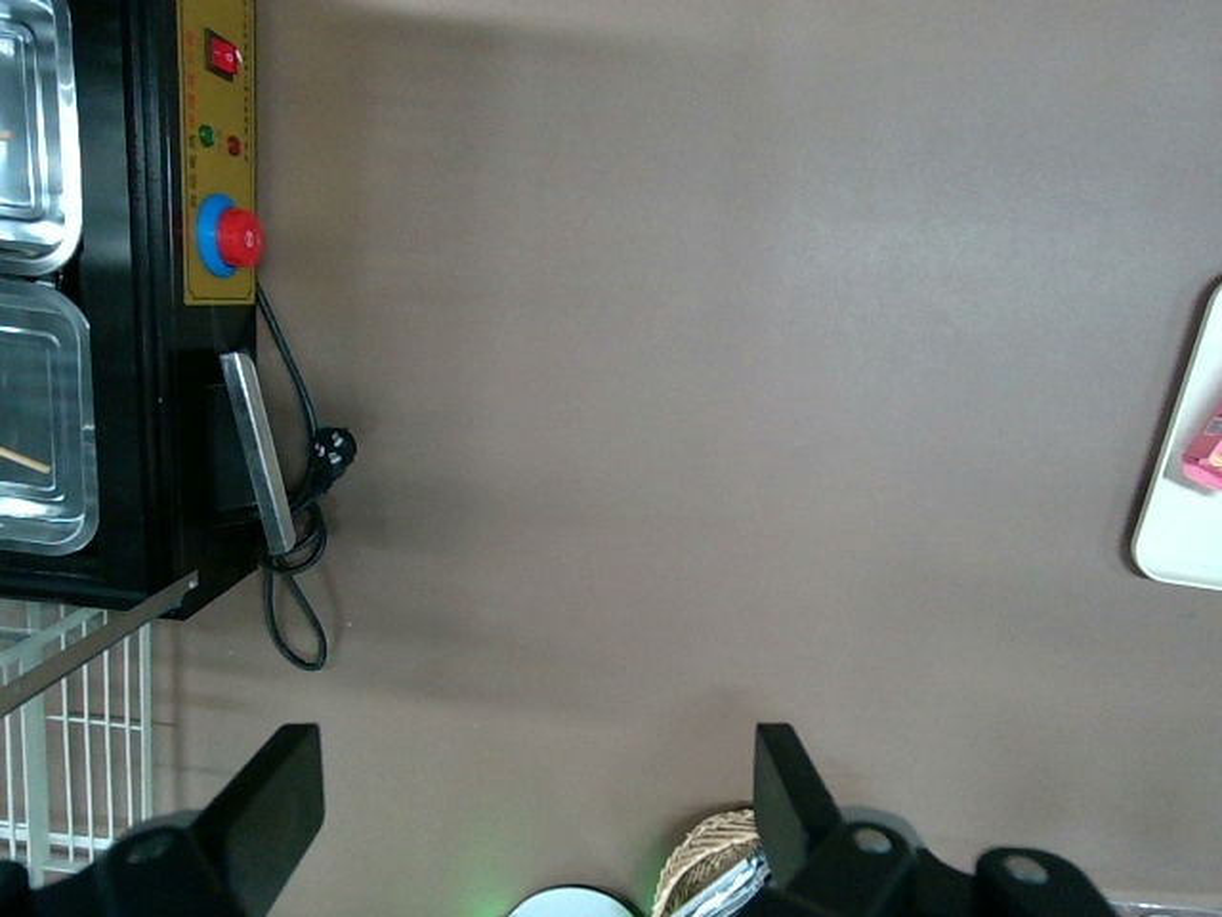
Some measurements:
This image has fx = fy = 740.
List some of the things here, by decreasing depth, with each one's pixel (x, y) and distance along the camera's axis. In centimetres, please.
white wire rack: [79, 753]; 70.0 cm
wicker basket: [718, 843]; 64.6 cm
white tray: [1177, 539]; 60.3 cm
clear plastic container: [48, 465]; 48.6 cm

